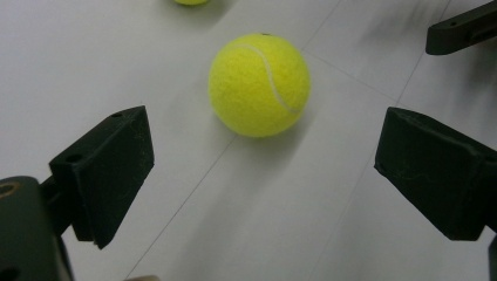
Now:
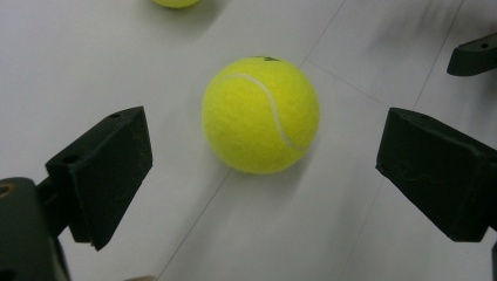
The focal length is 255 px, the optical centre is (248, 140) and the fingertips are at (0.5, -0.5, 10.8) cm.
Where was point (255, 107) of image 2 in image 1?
[252, 68]
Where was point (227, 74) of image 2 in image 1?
[230, 45]
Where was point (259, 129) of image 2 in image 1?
[256, 87]
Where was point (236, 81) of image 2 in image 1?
[237, 49]
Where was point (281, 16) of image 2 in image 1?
[282, 14]
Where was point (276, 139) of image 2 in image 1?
[270, 97]
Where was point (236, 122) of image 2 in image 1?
[236, 81]
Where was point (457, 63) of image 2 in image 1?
[433, 42]
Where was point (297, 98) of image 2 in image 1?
[288, 63]
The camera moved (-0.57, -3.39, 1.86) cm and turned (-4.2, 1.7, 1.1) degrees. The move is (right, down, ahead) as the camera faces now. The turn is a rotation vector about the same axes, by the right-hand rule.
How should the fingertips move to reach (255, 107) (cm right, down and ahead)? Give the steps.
Match in image 1: (252, 68)
Lens distortion: small
With the camera's turn undone = (252, 68) rotated by (4.2, -1.7, -1.1) degrees = (243, 47)
Shift in y = 47 − 107 = -60 px
Pixels from centre = 47 − 140 = -93 px
Depth = (focal length × move down − pixels from centre × move ahead) ÷ shift = (255 × (-3.39) − (-93) × 1.86) ÷ (-60) = (-864.45 − (-172.98)) ÷ (-60) = -691.47 ÷ (-60) = 11.5 cm
Right of the camera = (x − centre x) × depth ÷ focal length = (255 − 248) × 11.5 ÷ 255 = 0.3 cm
Down from the camera = (y − centre y) × depth ÷ focal length = (107 − 140) × 11.5 ÷ 255 = -1.5 cm
Offset = (right, down, depth) − fingertips = (0.3, -1.5, 11.5) − (0.5, -0.5, 10.8) = (-0.2, -1.0, 0.7) cm
Is that point where the fingertips would close? maybe
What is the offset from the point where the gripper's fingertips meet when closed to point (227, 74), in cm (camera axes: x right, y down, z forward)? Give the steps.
Match in image 1: (230, 45)
Lens distortion: small
With the camera's turn undone = (230, 45) rotated by (4.2, -1.7, -1.1) degrees = (220, 23)
Shift in y = 23 − 74 = -51 px
Pixels from centre = 23 − 140 = -117 px
Depth = (focal length × move down − pixels from centre × move ahead) ÷ shift = (255 × (-3.39) − (-117) × 1.86) ÷ (-51) = (-864.45 − (-217.62)) ÷ (-51) = -646.83 ÷ (-51) = 12.7 cm
Right of the camera = (x − centre x) × depth ÷ focal length = (227 − 248) × 12.7 ÷ 255 = -1.0 cm
Down from the camera = (y − centre y) × depth ÷ focal length = (74 − 140) × 12.7 ÷ 255 = -3.3 cm
Offset = (right, down, depth) − fingertips = (-1.0, -3.3, 12.7) − (0.5, -0.5, 10.8) = (-1.5, -2.8, 1.9) cm
Is that point where the fingertips would close? no
